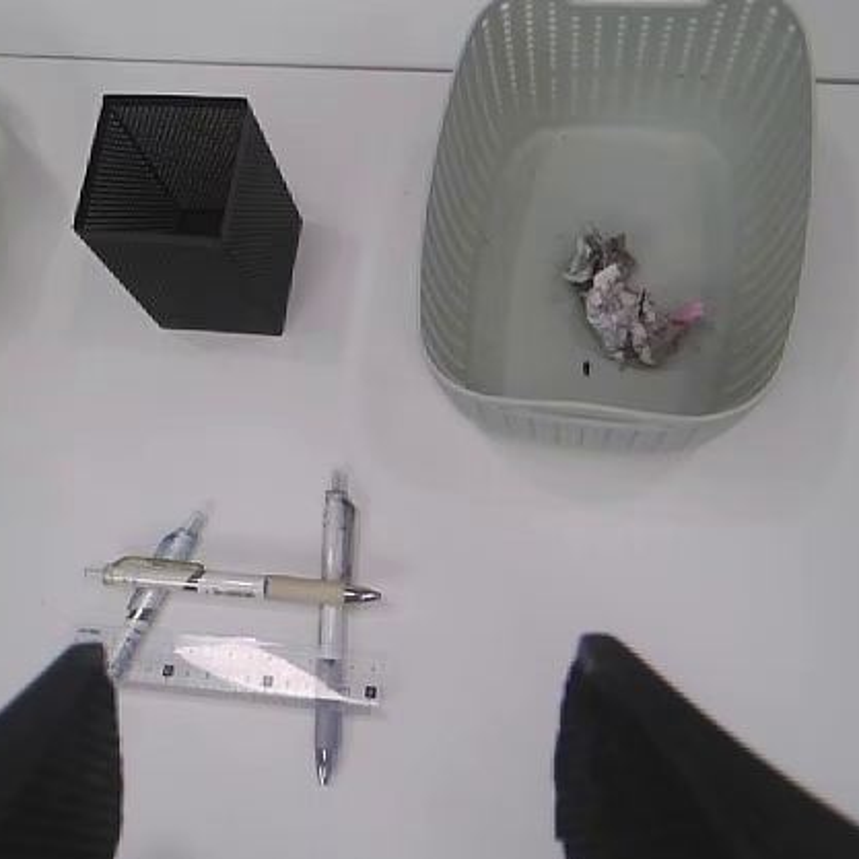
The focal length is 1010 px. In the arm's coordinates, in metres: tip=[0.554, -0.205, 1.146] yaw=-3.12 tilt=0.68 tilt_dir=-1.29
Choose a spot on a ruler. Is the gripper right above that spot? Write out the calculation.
Ruler: pixel (244, 668)
Going straight down, the gripper lands at: (477, 683)
Gap right in the picture ≈ -0.112 m
Gap up in the picture ≈ 0.007 m
Picture right, in the arm's axes = (cos(yaw), sin(yaw)) = (cos(-3.12), sin(-3.12)) = (-1.000, -0.022)
Picture up, in the arm's axes = (-sin(yaw), cos(yaw)) = (0.022, -1.000)
Move = gap right · picture right + gap up · picture up = -0.112 · (-1.000, -0.022) + 0.007 · (0.022, -1.000) = (0.112, -0.005) m
New position = tip + move = (0.554, -0.205) + (0.112, -0.005) = (0.666, -0.210) m
Length of the move = √(0.112² + (-0.005)²) = 0.112 m
Lined up (within 0.02 m)? 0.112 ≥ 0.02, so no
